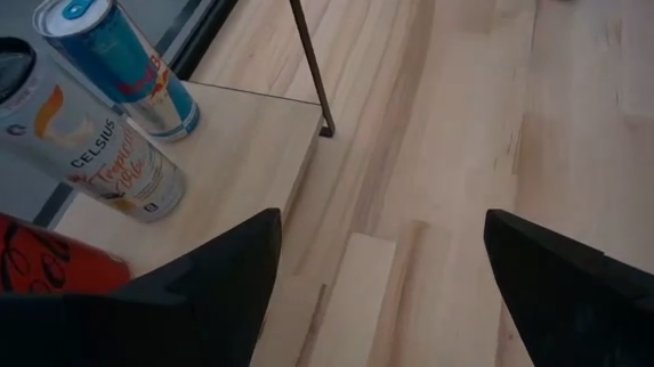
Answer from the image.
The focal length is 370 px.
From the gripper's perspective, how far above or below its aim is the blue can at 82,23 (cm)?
6.1 up
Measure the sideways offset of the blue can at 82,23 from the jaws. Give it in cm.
19.0 left
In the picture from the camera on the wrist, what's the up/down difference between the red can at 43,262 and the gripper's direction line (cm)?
7.2 down
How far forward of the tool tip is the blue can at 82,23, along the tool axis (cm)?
15.9
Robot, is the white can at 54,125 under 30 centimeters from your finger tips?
Yes.
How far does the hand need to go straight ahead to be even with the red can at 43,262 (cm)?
8.4
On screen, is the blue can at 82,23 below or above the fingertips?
Above.
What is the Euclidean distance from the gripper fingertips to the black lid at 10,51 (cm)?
23.2
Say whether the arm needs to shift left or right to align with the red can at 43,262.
left
